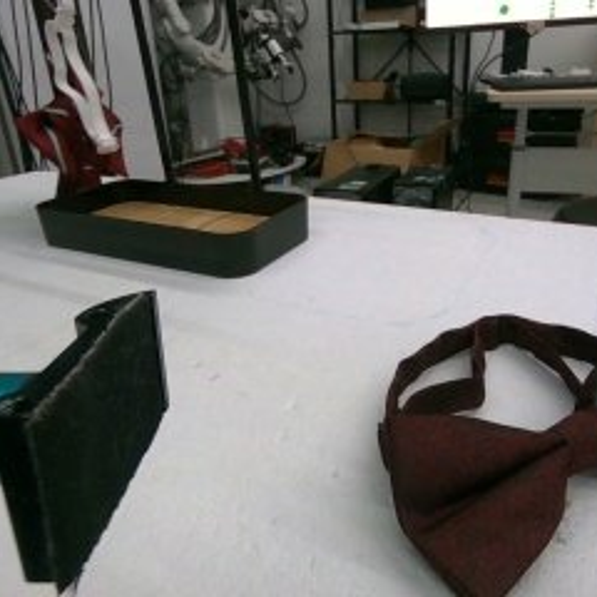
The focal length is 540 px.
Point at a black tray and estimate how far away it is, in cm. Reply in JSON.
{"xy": [227, 254], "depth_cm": 33.6}
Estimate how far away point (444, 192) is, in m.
1.884
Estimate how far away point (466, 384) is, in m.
0.206
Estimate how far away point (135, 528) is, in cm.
16.9
